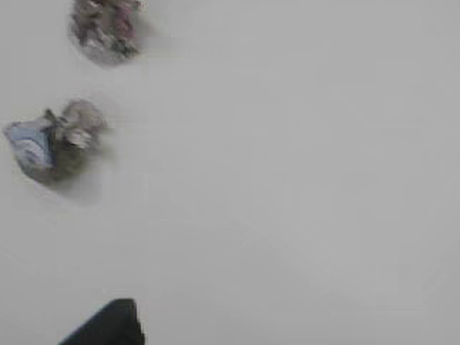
In the end effector's own frame, reaching the paper balls takes a move of 9.6 centimetres to the left, 0.4 centimetres up and 22.2 centimetres forward.
